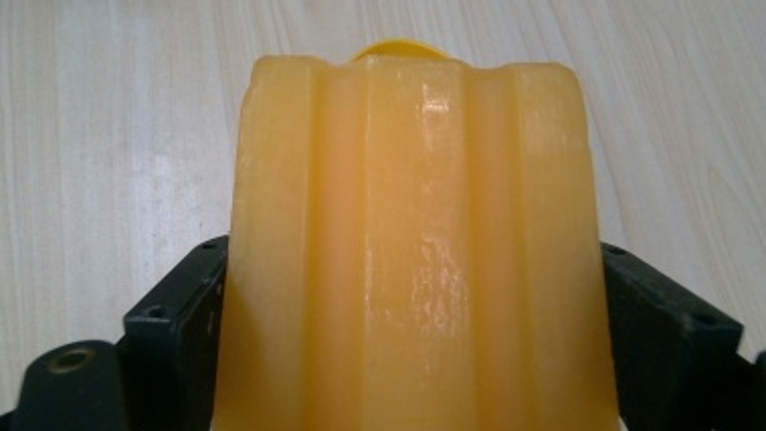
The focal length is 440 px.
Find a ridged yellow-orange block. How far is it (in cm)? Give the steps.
Position in the image: (409, 247)
Opposite edges: (229, 255), (601, 255)
Apparent size = 601 − 229 = 372 px
Physical size ≈ 6.6 cm
Depth = focal length × physical size ÷ apparent size = 440 × 6.6 ÷ 372 = 7.8 cm
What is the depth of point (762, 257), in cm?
21.2
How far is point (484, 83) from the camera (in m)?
0.09
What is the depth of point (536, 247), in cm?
7.7
